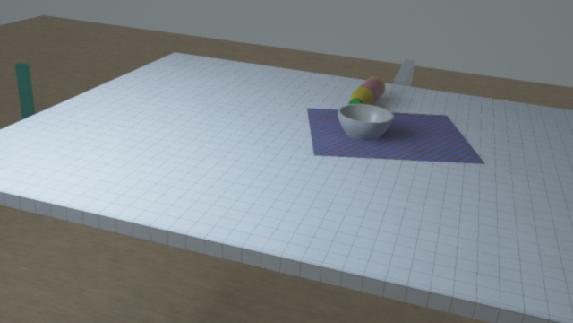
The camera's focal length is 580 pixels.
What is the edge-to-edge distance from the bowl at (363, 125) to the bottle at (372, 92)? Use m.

0.04 metres

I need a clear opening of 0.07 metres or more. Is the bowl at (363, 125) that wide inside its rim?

yes

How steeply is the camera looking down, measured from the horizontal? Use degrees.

24°

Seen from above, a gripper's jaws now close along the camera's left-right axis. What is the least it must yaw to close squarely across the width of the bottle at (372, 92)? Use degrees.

22°

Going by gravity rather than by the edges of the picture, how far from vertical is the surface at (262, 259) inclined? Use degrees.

0°

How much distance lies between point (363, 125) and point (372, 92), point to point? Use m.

0.22 metres

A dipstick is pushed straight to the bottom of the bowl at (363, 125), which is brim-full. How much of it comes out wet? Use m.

0.04 metres

